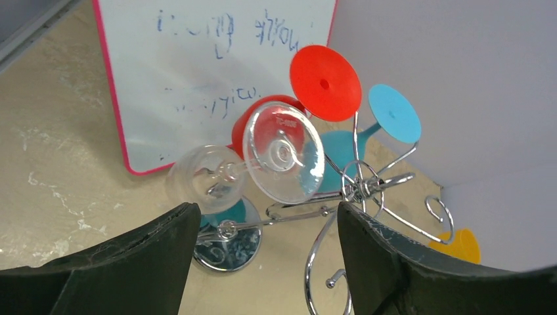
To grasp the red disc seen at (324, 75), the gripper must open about 7.2 cm.
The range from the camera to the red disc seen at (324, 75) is 25.2 cm.
